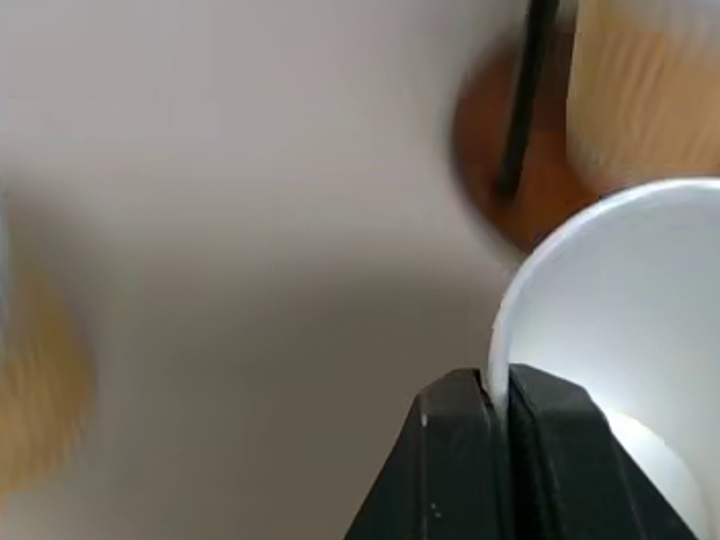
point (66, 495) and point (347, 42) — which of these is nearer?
point (66, 495)

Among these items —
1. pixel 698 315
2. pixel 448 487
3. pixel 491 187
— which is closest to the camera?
pixel 448 487

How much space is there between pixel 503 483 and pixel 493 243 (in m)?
0.183

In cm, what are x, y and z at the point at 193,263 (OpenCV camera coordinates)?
(-5.0, -0.2, 24.7)

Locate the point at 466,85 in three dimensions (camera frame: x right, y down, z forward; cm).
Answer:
(3.6, -6.2, 27.7)

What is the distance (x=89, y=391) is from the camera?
0.739ft

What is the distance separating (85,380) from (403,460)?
0.563ft

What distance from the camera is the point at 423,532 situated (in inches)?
2.46

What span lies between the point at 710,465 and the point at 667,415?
0.013 metres

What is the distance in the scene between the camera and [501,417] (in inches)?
3.21

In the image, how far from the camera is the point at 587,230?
0.338 ft

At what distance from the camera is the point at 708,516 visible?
151 millimetres

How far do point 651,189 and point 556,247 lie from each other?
0.053 ft

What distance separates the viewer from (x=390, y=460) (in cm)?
7.4

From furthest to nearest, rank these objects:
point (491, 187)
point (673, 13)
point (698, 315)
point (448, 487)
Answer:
point (491, 187), point (673, 13), point (698, 315), point (448, 487)

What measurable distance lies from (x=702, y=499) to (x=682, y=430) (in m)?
0.016

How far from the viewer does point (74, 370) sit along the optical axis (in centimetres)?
21.7

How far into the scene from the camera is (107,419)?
22.2 cm

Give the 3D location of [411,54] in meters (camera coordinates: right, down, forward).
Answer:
(0.018, -0.075, 0.287)

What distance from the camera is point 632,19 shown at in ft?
0.606

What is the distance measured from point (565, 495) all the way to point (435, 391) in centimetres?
2.1

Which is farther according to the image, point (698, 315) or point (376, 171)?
point (376, 171)

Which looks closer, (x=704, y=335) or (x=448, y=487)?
(x=448, y=487)
